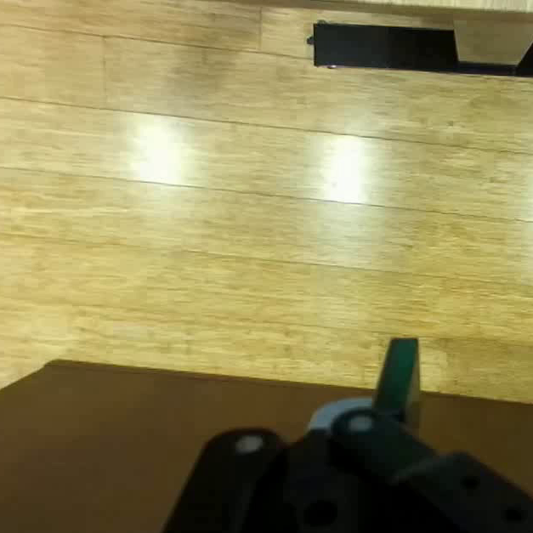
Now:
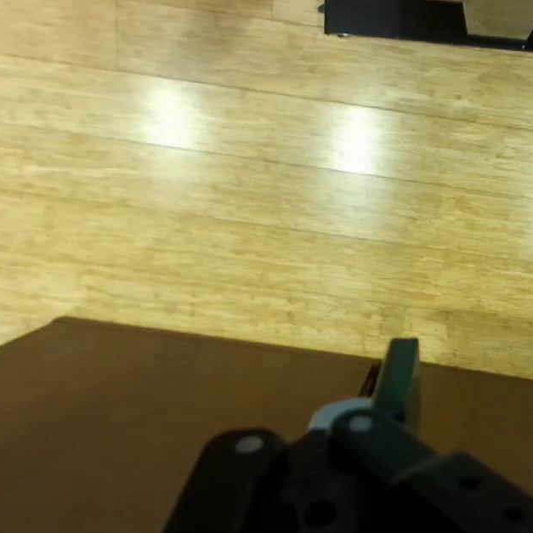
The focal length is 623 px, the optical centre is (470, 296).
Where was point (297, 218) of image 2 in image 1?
[292, 250]
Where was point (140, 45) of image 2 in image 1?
[128, 83]
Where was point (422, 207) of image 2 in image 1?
[417, 235]
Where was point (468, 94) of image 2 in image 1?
[460, 120]
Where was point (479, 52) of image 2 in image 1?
[469, 78]
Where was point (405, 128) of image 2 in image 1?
[397, 156]
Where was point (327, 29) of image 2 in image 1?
[317, 60]
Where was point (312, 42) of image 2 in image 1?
[301, 74]
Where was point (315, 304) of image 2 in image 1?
[313, 336]
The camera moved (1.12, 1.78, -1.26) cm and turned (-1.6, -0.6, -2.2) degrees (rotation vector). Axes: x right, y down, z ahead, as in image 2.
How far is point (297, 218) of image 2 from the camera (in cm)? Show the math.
Same point in image 1: (292, 250)
Lens distortion: small
With the camera's turn undone = (292, 250) rotated by (1.6, 0.6, 2.2) degrees = (301, 226)
Disparity in y = 226 - 218 = 8 px, too small to triangulate
Depth by eye ≈ 132.6 cm
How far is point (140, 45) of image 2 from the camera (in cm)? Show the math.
Same point in image 1: (128, 83)
Lens distortion: small
With the camera's turn undone = (128, 83) rotated by (1.6, 0.6, 2.2) degrees = (142, 52)
Disparity in y = 52 - 45 = 7 px, too small to triangulate
Depth by eye ≈ 123.0 cm
